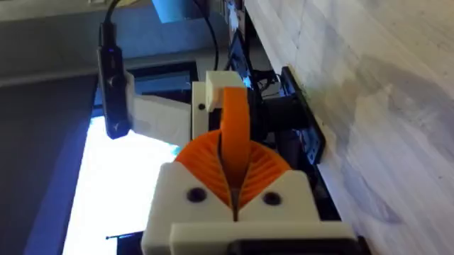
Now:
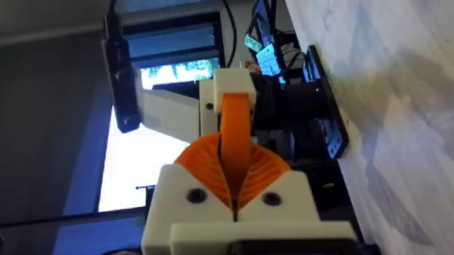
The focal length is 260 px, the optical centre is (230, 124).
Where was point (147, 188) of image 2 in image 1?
[118, 237]
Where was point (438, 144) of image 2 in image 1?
[401, 113]
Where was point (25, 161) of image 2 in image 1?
out of view
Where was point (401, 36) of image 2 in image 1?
[360, 34]
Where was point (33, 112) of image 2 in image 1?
out of view
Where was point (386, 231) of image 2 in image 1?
[368, 218]
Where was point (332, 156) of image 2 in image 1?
[312, 162]
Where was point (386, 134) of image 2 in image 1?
[357, 123]
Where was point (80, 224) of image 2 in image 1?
out of view
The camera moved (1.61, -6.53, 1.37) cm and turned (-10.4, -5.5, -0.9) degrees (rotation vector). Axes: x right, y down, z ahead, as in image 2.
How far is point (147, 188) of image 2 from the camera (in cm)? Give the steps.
Match in image 1: (118, 237)
Lens distortion: small
Without the rotation = (118, 237) rotated by (10.4, 5.5, 0.9) degrees = (151, 180)
Shift in y = 180 - 188 = -8 px, too small to triangulate
Depth by eye ≈ 309.7 cm
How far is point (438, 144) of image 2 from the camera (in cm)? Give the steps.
Match in image 1: (401, 113)
Lens distortion: small
Without the rotation = (401, 113) rotated by (10.4, 5.5, 0.9) degrees = (445, 65)
Shift in y = 65 - 144 = -79 px
Pixels from centre = 65 - 124 = -59 px
Depth = (focal length · move down - pixels from centre · move ahead) / shift = (260 · (-6.53) - (-59) · 1.37) / (-79) = (-1697.8 - (-80.83)) / (-79) = -1616.97 / (-79) = 20.5 cm
